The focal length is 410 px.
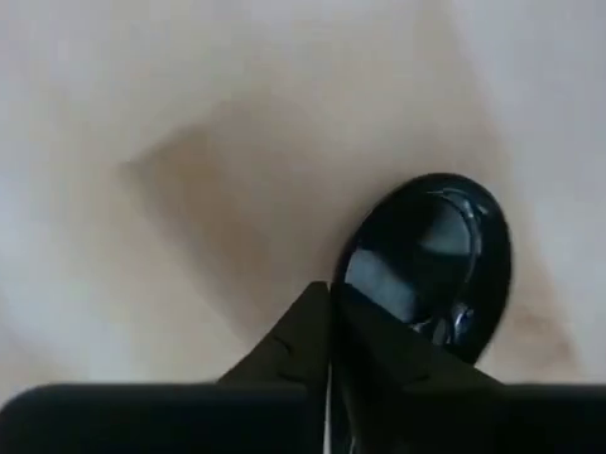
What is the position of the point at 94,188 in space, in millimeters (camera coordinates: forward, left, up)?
(102, 53, 10)

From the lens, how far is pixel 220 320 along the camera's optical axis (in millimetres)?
118

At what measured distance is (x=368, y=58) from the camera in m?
0.096

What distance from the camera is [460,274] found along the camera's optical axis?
11.5 cm

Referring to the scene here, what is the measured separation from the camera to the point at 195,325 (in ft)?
0.387

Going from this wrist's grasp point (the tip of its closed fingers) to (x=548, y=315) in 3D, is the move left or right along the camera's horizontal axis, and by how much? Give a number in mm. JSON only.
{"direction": "right", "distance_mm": 66}

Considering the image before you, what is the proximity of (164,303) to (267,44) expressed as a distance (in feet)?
0.241

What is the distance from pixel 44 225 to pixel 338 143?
7.9 cm

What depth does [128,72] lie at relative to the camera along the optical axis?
0.093 m

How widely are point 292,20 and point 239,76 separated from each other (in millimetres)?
17

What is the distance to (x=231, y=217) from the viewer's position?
0.107 m

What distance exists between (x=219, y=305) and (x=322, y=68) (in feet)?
0.226

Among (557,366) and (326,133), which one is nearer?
(326,133)

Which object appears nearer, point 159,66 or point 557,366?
point 159,66

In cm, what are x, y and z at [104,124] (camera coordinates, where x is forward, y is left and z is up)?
(9.7, 4.8, 2.5)

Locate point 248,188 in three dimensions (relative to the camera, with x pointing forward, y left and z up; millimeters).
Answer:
(105, 14, 10)

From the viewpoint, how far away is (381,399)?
67 millimetres

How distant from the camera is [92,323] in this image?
116mm

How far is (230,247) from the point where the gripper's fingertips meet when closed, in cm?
3.0

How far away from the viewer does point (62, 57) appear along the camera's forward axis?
3.60 inches

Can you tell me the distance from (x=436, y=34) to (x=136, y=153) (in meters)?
0.076

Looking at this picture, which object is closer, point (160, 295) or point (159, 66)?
point (159, 66)

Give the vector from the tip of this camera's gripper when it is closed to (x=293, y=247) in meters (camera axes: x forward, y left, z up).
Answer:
(0.002, 0.010, 0.013)

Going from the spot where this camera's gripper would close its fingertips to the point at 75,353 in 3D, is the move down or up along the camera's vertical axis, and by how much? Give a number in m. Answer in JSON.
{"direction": "down", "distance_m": 0.018}

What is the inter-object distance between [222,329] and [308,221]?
0.041 metres
